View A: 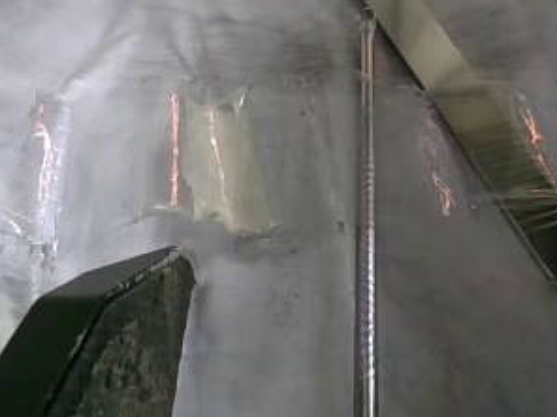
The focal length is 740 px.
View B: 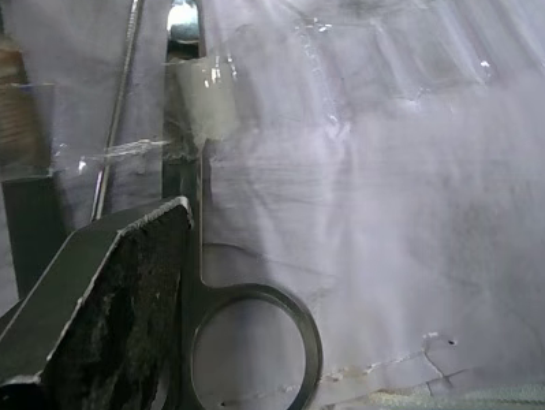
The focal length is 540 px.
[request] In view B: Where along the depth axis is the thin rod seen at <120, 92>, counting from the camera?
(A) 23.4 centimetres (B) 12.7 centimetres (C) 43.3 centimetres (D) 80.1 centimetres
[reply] B
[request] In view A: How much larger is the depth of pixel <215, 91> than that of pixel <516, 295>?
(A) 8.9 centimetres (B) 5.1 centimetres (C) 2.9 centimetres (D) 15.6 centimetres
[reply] C
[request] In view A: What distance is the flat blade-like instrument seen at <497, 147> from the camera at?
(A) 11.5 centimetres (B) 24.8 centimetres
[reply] A
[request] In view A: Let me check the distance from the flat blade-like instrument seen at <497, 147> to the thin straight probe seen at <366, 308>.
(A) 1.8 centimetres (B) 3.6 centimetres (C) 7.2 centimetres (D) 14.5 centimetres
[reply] B
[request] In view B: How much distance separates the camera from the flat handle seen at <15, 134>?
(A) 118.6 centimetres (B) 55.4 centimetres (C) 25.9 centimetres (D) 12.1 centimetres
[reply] D
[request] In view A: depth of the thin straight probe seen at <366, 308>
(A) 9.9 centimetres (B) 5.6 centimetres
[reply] A
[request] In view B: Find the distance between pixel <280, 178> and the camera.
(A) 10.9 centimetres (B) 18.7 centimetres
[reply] A
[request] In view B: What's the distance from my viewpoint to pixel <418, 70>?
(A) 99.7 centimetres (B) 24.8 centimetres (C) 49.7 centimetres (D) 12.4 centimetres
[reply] D
